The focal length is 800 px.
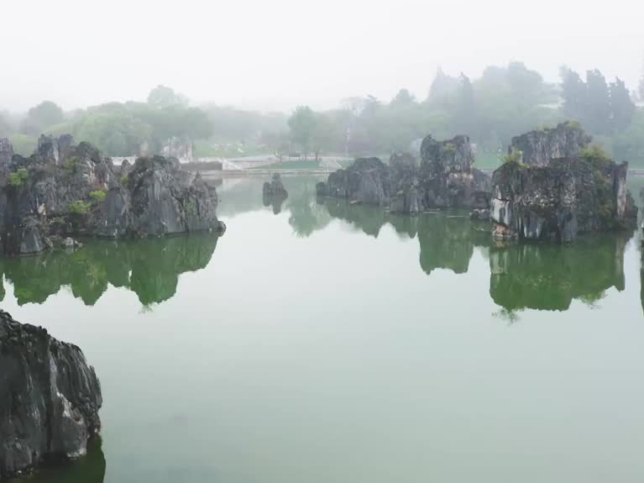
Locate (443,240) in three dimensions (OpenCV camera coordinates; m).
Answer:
(6.78, -0.06, 44.91)

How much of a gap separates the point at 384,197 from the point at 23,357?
52.7 meters

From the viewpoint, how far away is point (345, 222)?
5382cm

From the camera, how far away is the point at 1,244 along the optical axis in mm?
38104

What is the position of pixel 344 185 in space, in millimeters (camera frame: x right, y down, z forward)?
(1951, -4907, 69670)

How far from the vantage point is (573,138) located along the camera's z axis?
6432 cm

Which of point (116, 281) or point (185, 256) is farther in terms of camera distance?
point (185, 256)

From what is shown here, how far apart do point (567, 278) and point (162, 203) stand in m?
22.3

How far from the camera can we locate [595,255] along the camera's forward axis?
38.2 meters

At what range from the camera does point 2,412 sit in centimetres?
1346

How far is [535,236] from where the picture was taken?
41892mm

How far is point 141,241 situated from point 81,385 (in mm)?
28136

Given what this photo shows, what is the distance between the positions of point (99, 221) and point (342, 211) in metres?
22.0

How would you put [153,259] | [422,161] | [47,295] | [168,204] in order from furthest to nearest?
[422,161], [168,204], [153,259], [47,295]

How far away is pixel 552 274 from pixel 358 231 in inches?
667

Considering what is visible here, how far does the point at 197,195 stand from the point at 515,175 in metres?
18.0

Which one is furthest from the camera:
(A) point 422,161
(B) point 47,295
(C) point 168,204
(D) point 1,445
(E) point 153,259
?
(A) point 422,161

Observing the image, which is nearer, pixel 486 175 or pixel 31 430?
pixel 31 430

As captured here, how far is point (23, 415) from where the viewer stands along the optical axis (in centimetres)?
1370

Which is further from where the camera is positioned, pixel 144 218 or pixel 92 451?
pixel 144 218

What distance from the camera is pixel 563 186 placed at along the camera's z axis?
42.2 meters

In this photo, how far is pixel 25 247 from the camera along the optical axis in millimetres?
37404

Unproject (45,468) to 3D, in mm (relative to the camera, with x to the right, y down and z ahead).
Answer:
(-4872, 3994, 14001)
